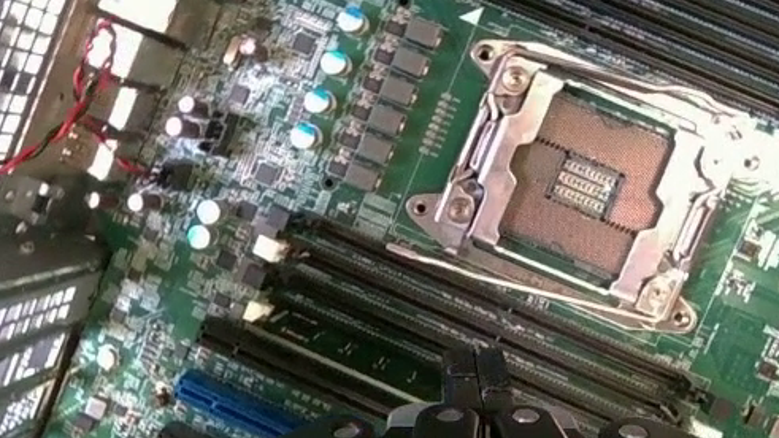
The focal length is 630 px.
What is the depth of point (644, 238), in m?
0.20
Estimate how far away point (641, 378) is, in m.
0.20
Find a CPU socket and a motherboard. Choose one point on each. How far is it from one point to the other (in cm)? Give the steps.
CPU socket: pixel (592, 172), depth ~ 20.6 cm
Motherboard: pixel (479, 103), depth ~ 20.9 cm
Offset in the image plane ~ 4.3 cm
Depth offset = 20.9 - 20.6 = 0.3 cm
Distance = sqrt(offset in the image plane**2 + depth offset**2) = sqrt(4.3**2 + 0.3**2) = 4.3 cm
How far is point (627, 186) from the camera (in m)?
0.20
